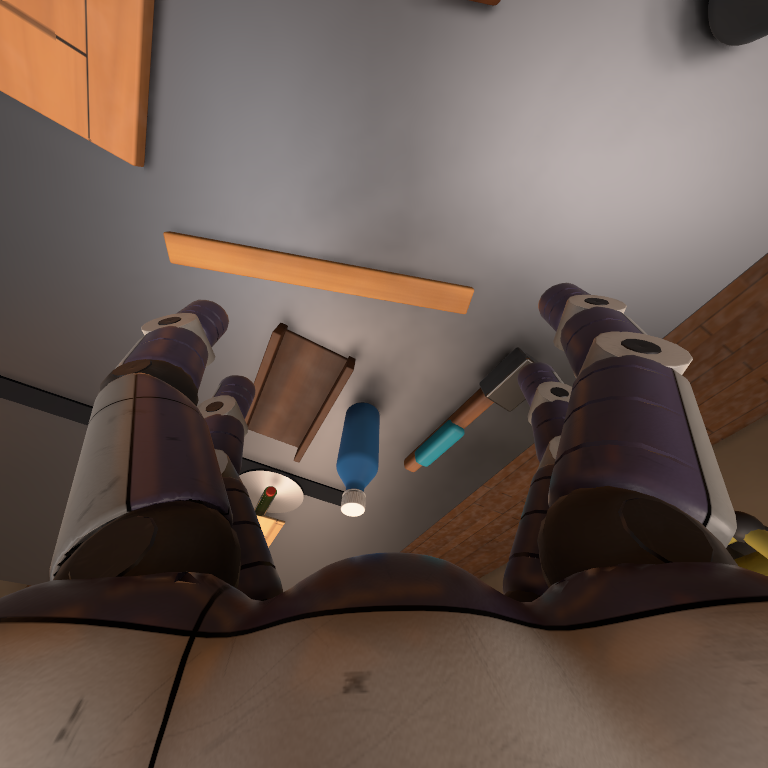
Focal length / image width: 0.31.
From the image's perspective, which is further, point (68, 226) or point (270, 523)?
point (270, 523)

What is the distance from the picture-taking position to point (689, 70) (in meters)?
0.253

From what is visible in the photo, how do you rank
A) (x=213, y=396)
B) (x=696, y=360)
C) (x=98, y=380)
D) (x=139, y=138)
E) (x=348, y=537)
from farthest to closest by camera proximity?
(x=696, y=360) → (x=348, y=537) → (x=98, y=380) → (x=139, y=138) → (x=213, y=396)

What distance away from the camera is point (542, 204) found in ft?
1.019

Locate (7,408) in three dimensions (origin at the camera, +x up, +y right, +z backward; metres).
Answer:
(-0.043, -0.661, -0.480)

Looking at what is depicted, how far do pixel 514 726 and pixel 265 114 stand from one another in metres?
0.407

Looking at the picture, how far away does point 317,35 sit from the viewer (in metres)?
0.242

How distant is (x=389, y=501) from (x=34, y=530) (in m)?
0.922

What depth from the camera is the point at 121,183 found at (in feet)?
0.989

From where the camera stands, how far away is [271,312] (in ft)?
1.252

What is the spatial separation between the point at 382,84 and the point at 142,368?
1.085 ft

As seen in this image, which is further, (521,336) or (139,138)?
(521,336)

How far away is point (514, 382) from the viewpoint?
1.271ft

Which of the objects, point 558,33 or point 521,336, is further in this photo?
point 521,336

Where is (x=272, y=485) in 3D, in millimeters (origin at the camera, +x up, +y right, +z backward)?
(-212, -233, -572)

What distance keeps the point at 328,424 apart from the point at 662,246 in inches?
20.81

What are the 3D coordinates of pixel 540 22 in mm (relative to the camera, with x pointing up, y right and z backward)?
(314, 136, -237)

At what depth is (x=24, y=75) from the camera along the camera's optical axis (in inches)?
9.66

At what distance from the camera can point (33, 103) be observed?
0.255 m

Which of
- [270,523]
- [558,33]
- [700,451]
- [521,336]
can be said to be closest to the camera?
[700,451]

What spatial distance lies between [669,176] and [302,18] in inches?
15.55

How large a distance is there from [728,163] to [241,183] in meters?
0.522

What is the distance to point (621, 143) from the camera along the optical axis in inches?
11.07
